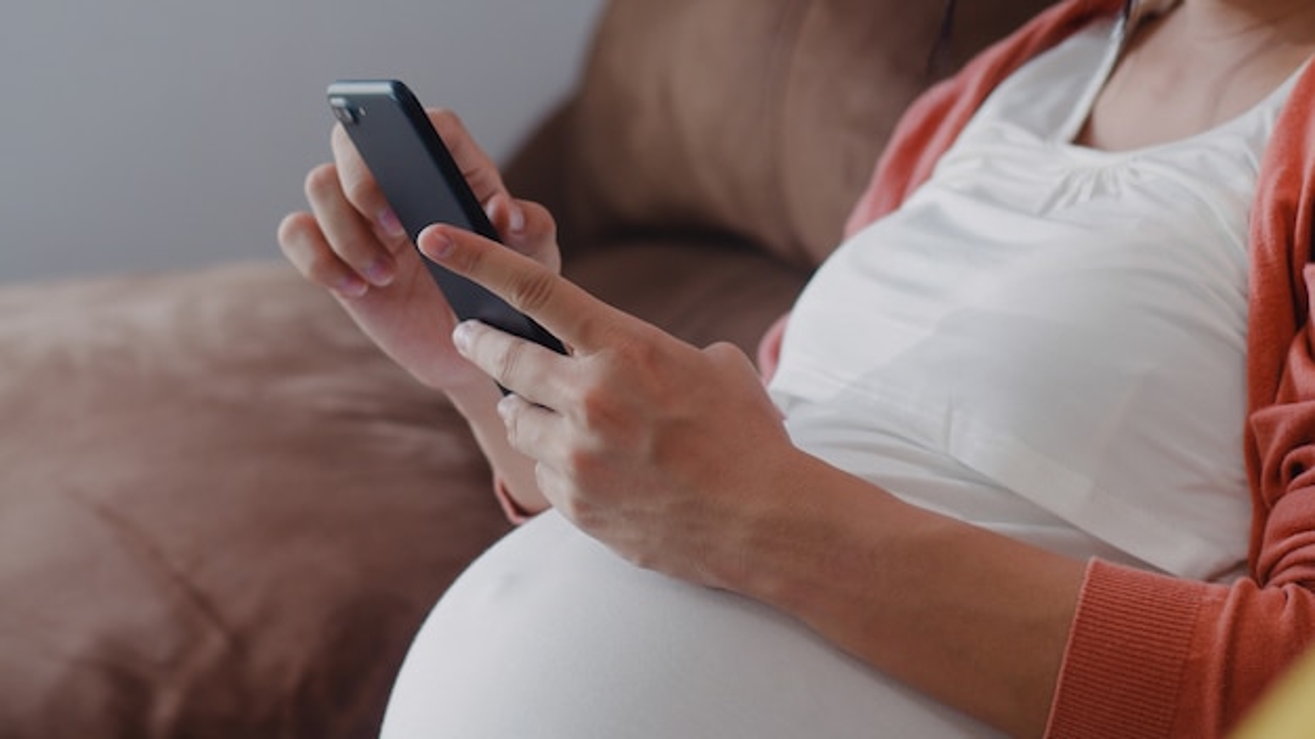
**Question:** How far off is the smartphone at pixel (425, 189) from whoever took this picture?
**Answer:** It's 90.2 cm away.

